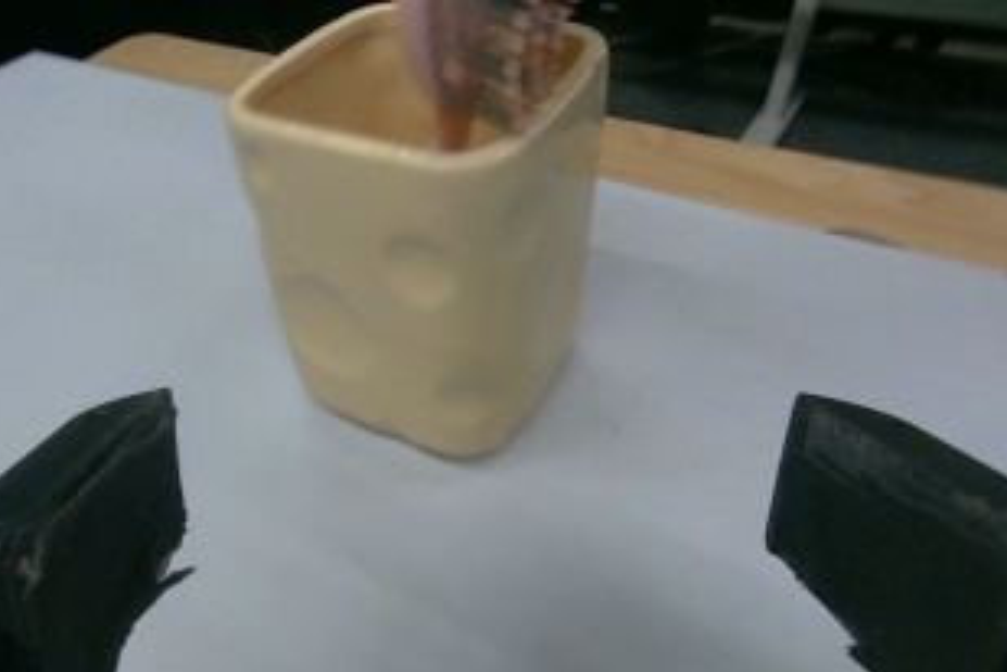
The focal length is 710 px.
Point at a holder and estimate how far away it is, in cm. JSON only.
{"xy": [431, 246], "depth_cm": 16.5}
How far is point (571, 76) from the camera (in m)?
0.17
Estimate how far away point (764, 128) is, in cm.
143.8
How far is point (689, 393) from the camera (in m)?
0.24
